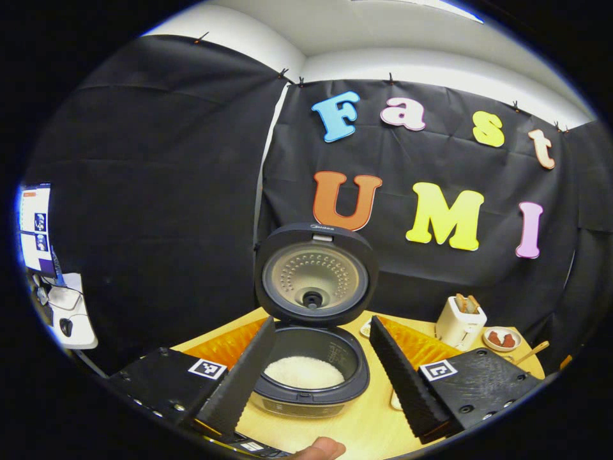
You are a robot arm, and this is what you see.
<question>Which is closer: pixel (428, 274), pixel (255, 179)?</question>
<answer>Pixel (428, 274).</answer>
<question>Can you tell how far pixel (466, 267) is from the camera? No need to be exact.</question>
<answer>0.67 m.</answer>
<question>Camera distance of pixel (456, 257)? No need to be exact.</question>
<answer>0.70 m.</answer>
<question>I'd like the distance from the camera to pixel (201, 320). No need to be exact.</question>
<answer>0.93 m.</answer>
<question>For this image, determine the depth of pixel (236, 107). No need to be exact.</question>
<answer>0.82 m.</answer>
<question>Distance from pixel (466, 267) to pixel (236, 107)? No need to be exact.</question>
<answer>1.39 m.</answer>
